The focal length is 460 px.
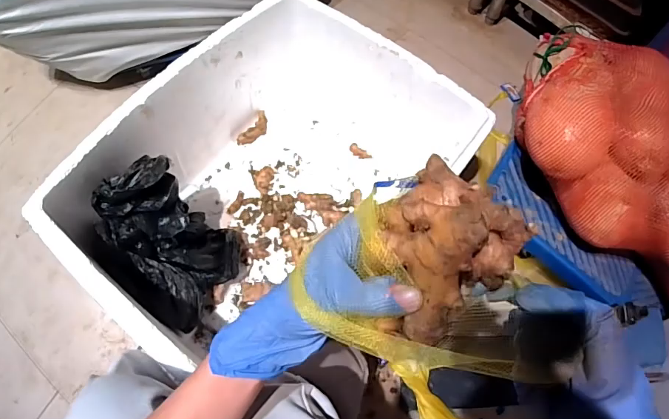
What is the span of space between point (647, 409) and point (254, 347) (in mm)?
246

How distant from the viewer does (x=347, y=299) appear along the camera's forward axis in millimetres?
234

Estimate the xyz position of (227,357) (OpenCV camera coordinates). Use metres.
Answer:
(-0.067, 0.090, 0.266)

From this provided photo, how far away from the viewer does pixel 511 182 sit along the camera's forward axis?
78.9 centimetres

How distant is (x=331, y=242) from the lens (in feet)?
0.848

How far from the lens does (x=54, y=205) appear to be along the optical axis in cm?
56.8

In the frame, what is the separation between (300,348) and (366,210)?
9.7 centimetres

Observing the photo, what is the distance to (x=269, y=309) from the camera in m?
0.269

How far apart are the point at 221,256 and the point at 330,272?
529mm

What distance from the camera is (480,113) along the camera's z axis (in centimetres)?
68.3

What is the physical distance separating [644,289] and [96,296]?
93.0 centimetres

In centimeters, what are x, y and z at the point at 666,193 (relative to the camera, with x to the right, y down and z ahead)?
(51.9, -4.7, 57.5)

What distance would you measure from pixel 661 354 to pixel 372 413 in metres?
0.515

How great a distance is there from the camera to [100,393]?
30.6cm

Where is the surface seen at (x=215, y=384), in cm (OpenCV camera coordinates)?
(-7.6, 10.8, 26.3)

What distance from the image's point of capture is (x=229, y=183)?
876mm

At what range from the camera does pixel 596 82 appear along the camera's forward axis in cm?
62.3
